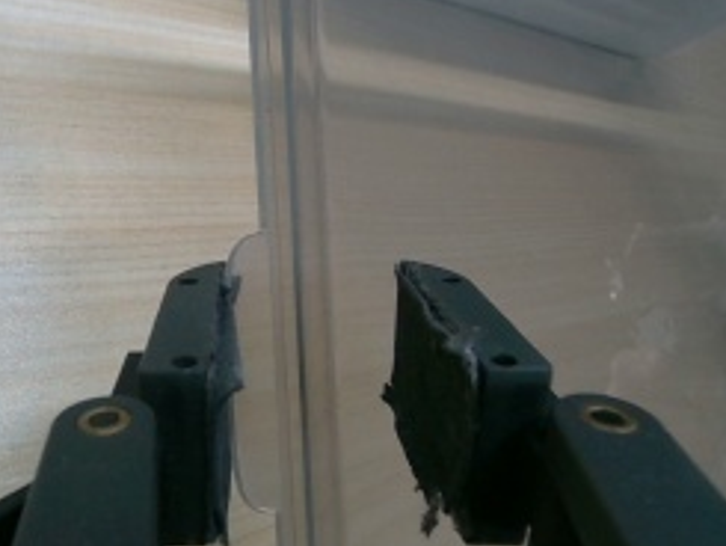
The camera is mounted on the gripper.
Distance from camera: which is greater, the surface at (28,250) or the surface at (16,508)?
The surface at (28,250).
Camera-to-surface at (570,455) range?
Approx. 6.9 centimeters.
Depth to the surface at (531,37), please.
Approx. 27.7 centimeters.
